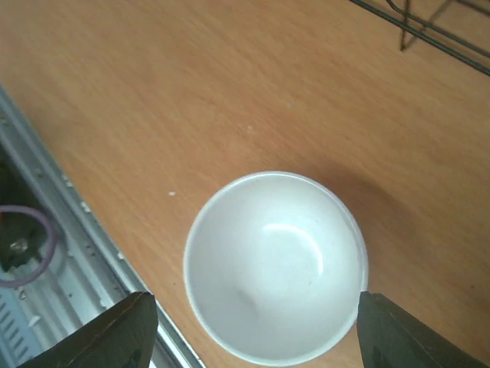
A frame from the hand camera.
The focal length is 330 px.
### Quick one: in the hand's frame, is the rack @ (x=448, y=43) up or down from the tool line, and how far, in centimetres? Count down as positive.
-7

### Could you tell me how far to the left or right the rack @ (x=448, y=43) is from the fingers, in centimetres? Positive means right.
14

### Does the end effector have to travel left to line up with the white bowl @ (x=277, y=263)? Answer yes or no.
No

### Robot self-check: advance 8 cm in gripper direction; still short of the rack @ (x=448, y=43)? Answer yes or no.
Yes

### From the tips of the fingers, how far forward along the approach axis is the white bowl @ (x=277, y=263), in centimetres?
12

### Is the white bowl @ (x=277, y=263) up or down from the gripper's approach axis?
down

